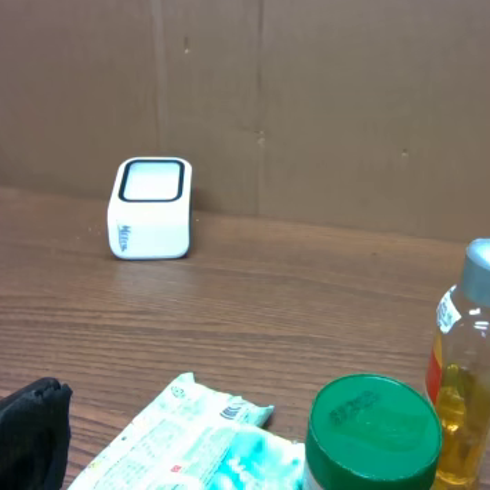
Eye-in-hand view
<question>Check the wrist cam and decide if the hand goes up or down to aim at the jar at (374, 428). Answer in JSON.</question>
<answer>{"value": "down"}</answer>
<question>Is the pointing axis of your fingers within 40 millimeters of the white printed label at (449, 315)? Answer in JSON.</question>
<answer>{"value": false}</answer>
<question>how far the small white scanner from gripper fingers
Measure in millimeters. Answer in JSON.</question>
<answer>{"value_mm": 447}</answer>
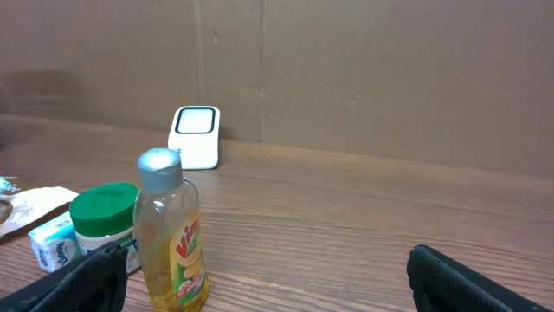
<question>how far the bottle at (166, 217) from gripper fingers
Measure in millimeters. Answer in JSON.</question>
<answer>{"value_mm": 144}</answer>
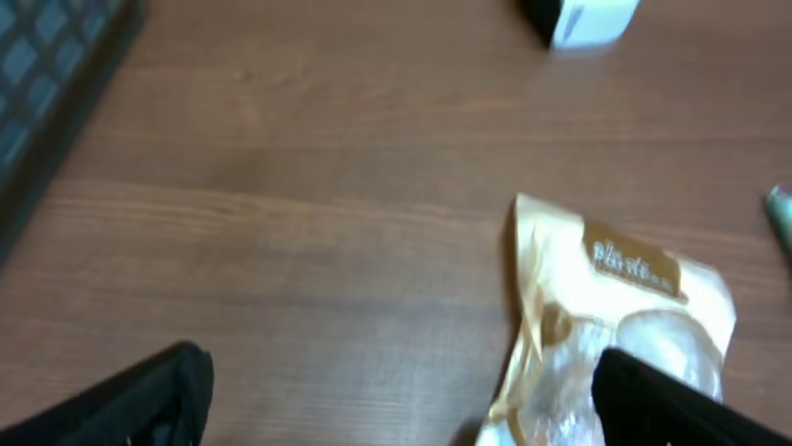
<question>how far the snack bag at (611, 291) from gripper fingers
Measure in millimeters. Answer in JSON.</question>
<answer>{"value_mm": 185}</answer>
